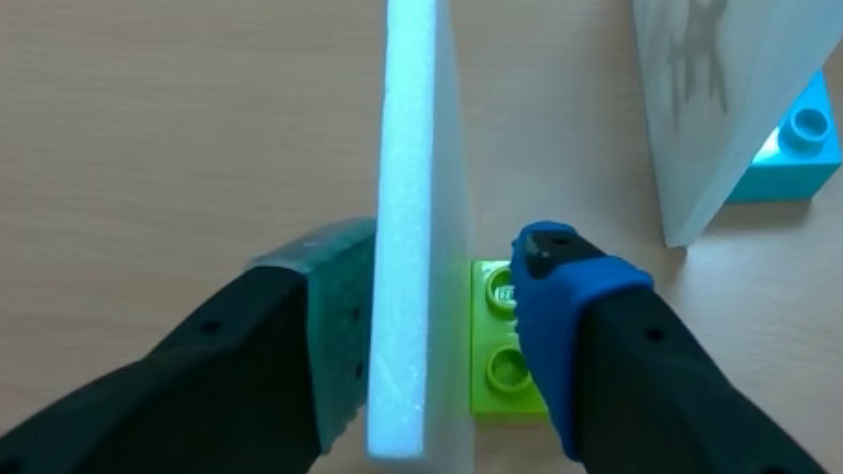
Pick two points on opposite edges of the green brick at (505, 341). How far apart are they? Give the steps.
Real size ~ 3.4 cm
Endpoints: (503, 259), (507, 416)
Size in the image = sqrt((507 - 503)**2 + (416 - 259)**2) = 157 px
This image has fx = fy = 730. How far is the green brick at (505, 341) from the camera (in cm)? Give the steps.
Distance = focal length * real size / size in the image = 730 * 3.4 / 157 = 15.8 cm
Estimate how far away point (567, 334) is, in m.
0.098
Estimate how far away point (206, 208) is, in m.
0.183
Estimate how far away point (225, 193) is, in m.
0.184
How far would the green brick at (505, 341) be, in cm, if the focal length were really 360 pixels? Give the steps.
Distance = focal length * real size / size in the image = 360 * 3.4 / 157 = 7.8 cm
